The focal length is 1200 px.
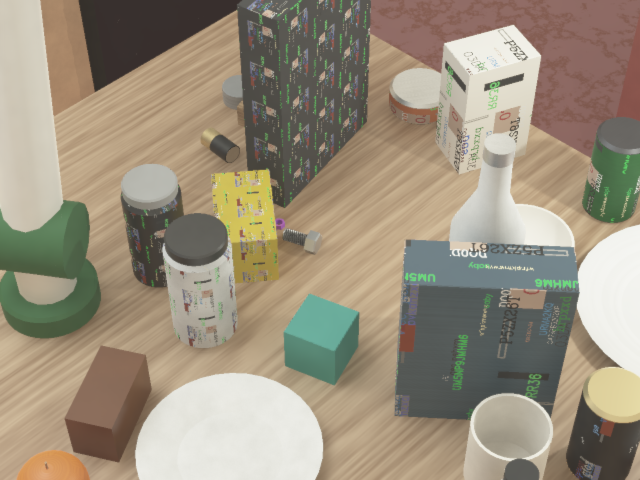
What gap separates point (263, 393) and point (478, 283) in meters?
0.29

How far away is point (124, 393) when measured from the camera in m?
1.23

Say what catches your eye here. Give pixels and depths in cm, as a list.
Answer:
- jar (200, 280): 125.6 cm
- bolt (304, 240): 143.6 cm

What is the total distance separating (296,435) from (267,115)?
38.4 cm

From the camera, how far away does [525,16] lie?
3.01 m

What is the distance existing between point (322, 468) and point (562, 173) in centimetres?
54.2

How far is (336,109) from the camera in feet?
4.96

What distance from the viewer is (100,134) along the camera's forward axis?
159.7 cm

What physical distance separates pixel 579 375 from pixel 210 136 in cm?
56.7

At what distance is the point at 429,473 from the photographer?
123.0 centimetres

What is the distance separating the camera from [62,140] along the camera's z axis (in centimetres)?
158.9

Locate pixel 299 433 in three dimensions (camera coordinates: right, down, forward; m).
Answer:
(-0.021, 0.202, 1.251)

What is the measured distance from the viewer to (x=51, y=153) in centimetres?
123.6

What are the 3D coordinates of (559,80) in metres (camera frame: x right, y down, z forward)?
(0.566, -0.377, 2.830)

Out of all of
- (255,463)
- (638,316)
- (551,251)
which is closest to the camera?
(551,251)

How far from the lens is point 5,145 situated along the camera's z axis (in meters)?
1.21

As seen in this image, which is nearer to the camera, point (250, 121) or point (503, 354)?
point (503, 354)

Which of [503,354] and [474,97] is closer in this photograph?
[503,354]
